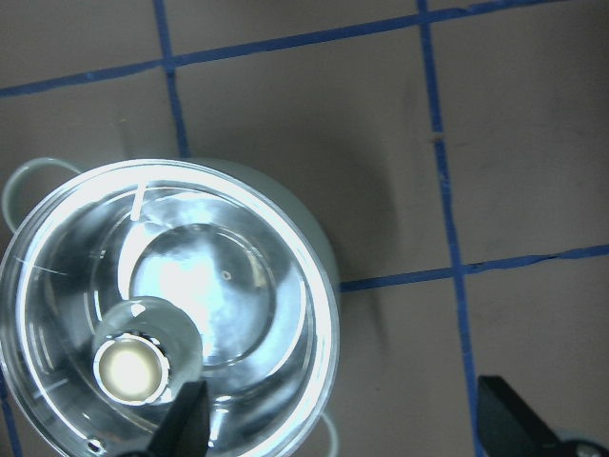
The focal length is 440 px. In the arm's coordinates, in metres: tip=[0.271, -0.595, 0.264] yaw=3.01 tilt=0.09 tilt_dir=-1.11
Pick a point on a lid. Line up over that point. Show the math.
Lid: at (155, 276)
Spot straight below the gripper: (334, 304)
Error right in the picture ~ -0.160 m
Error up in the picture ~ 0.008 m
Picture right, in the arm's axes = (cos(yaw), sin(yaw)) = (cos(3.01), sin(3.01)) = (-0.991, 0.131)
Picture up, in the arm's axes = (-sin(yaw), cos(yaw)) = (-0.131, -0.991)
Move = error right * picture right + error up * picture up = -0.160 * (-0.991, 0.131) + 0.008 * (-0.131, -0.991) = (0.158, -0.029) m
New position = tip + move = (0.271, -0.595) + (0.158, -0.029) = (0.429, -0.624) m
Length of the move = sqrt(0.158**2 + (-0.029)**2) = 0.161 m
Lined up before moving (within 0.02 m)? 0.161 >= 0.02, so no
